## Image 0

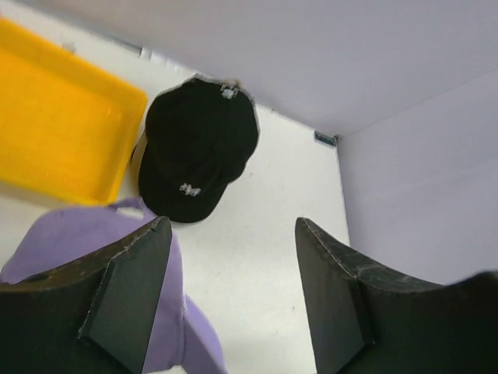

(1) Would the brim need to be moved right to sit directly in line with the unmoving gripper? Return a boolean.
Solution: True
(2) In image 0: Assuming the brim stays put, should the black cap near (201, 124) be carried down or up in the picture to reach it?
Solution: down
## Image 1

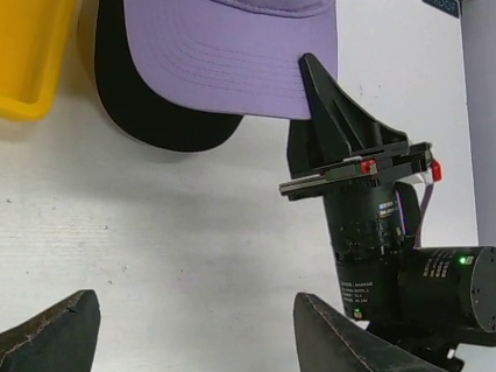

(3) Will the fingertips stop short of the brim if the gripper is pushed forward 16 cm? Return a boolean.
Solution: True
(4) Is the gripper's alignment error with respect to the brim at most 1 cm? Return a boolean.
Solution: False
